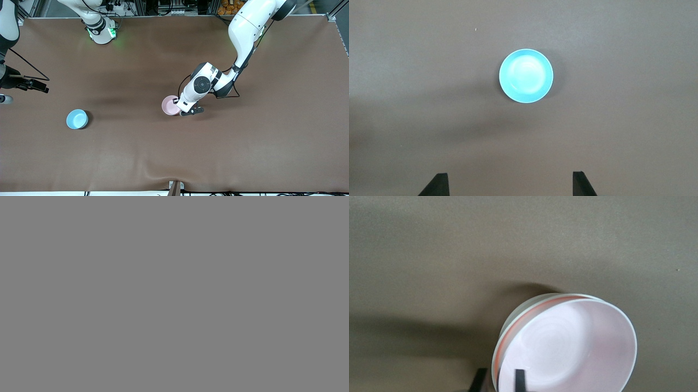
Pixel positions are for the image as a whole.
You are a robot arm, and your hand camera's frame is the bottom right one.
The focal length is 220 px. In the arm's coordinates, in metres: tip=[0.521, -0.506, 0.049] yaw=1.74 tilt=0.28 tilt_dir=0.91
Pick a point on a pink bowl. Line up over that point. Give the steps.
Pink bowl: pixel (571, 356)
Going straight down, the gripper lands at: (500, 385)
Error right in the image ~ 0.074 m
Error up in the image ~ -0.001 m
Image right, in the arm's axes = (cos(yaw), sin(yaw)) = (cos(1.74), sin(1.74)) = (-0.168, 0.986)
Image up, in the arm's axes = (-sin(yaw), cos(yaw)) = (-0.986, -0.168)
Move = error right * image right + error up * image up = 0.074 * (-0.168, 0.986) + (-0.001) * (-0.986, -0.168) = (-0.011, 0.073) m
New position = tip + move = (0.521, -0.506) + (-0.011, 0.073) = (0.510, -0.433) m
Length of the move = sqrt((-0.011)**2 + 0.073**2) = 0.074 m
Lined up to begin with (within 0.02 m)? 0.074 >= 0.02, so no
